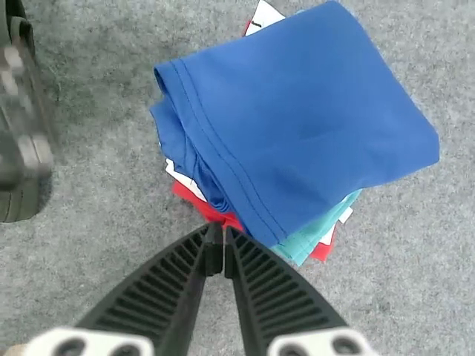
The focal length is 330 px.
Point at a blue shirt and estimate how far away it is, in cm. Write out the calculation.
Pixel: (297, 125)
Opposite edges: (183, 172), (387, 67)
Span in the image = sqrt((387 - 183)**2 + (172 - 67)**2) = 229 px
Actual span ~ 16.8 cm
Distance = focal length * actual span / span in the image = 330 * 16.8 / 229 = 24.2 cm
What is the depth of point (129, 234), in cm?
27.3
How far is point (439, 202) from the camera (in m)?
0.356
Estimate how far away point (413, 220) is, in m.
0.347
